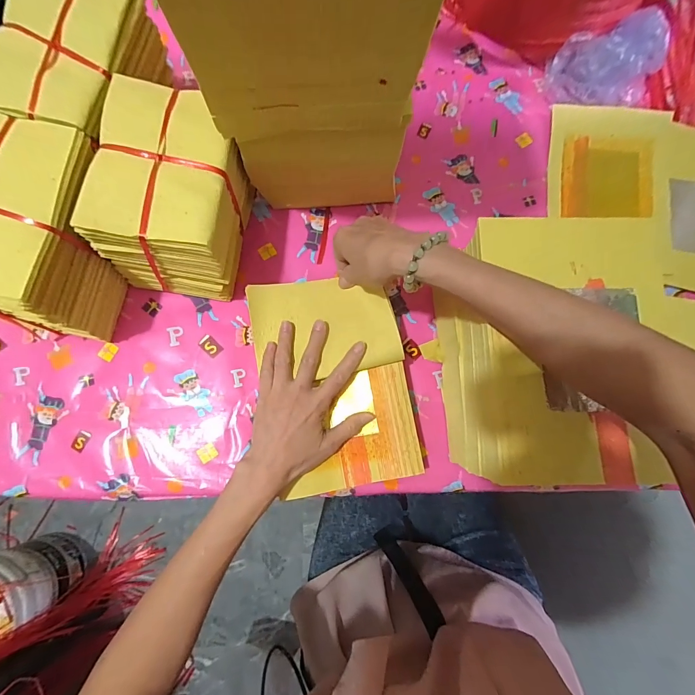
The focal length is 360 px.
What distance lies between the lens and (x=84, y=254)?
1.137ft

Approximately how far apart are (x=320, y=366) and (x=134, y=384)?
22.4cm

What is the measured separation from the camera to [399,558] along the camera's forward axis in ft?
1.605

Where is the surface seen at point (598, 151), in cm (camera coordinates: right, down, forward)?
(35.2, -27.3, 52.3)

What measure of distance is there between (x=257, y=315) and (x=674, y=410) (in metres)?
0.350

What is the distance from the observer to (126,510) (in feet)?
3.435

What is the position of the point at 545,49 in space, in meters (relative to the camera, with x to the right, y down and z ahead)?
(0.274, -0.412, 0.519)

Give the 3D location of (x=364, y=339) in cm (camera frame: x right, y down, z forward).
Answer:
(1.8, -0.7, 39.9)

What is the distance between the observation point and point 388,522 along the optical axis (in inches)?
23.02

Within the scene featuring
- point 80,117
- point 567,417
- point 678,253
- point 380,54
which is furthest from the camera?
point 678,253

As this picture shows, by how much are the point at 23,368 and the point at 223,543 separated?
0.317m

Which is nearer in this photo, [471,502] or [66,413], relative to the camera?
[66,413]

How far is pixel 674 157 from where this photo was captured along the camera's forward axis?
511 mm

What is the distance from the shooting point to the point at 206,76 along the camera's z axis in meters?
0.259

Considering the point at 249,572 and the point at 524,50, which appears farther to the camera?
the point at 249,572

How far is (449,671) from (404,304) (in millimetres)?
356

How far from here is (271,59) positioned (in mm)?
257

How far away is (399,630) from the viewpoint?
15.83 inches

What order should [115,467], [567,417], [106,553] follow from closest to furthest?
[567,417], [115,467], [106,553]

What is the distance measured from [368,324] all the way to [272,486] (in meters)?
0.197

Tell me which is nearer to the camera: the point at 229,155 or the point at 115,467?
the point at 229,155

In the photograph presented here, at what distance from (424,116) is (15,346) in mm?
604

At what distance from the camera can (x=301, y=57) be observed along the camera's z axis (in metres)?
0.255
